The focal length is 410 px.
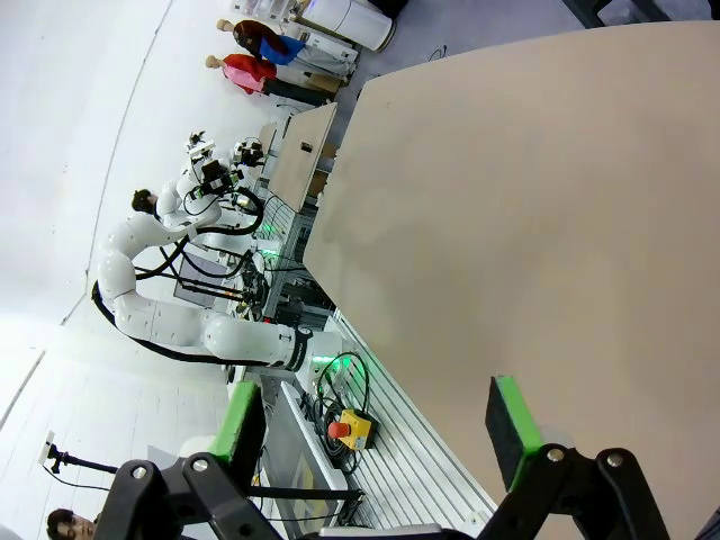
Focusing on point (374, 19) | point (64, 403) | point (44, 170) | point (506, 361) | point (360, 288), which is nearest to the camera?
point (506, 361)

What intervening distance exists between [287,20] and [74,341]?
4.897m

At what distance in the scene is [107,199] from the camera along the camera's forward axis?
4.585 m

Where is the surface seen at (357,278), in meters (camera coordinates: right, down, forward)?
(-0.011, 0.004, 0.882)

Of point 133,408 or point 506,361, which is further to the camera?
point 133,408

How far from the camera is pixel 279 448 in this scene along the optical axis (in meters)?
1.287

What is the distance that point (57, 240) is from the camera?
436.5 cm

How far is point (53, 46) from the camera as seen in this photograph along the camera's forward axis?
141.41 inches

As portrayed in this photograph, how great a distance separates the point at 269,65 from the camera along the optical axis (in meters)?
4.702

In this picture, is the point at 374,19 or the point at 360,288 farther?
the point at 374,19

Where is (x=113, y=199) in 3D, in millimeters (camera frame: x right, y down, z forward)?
(-3276, -1011, 4621)

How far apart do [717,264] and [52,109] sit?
6.017m

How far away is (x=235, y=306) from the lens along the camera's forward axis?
2.696 metres

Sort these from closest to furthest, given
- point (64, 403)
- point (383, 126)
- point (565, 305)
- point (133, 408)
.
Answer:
point (565, 305)
point (383, 126)
point (64, 403)
point (133, 408)

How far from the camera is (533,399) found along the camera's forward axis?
41.1cm

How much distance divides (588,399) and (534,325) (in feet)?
0.371

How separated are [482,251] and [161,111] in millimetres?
5344

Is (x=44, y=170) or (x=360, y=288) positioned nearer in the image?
(x=360, y=288)

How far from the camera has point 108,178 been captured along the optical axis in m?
4.512

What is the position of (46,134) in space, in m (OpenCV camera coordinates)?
(-4.081, -1.838, 3.926)

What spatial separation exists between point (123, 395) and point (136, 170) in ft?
9.896

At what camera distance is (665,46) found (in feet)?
1.033

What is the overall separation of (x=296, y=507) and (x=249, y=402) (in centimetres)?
114.6
